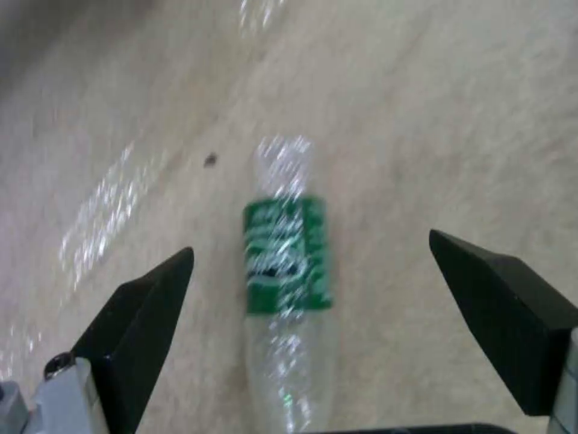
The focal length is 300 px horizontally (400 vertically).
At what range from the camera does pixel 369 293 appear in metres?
0.223

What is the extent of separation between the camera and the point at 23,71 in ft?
1.010

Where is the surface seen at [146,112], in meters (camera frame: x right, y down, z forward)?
(-0.135, -0.072, 0.279)

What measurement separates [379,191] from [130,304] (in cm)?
19.6

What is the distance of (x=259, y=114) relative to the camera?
266mm

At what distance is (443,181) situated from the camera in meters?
0.235

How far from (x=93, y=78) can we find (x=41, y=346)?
192 mm

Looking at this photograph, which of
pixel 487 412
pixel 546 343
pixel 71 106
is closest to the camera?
pixel 546 343

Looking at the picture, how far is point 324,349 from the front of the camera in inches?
8.16

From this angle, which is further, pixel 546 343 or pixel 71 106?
pixel 71 106

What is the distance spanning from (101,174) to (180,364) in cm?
15.1

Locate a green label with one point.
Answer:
(288, 258)

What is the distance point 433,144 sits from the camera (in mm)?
242

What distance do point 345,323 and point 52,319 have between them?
0.789 ft

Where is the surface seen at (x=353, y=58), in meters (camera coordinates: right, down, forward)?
(0.058, -0.105, 0.267)

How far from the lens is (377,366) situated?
21.1cm

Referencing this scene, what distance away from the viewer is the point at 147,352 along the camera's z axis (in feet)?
0.285

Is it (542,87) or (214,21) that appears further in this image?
(214,21)
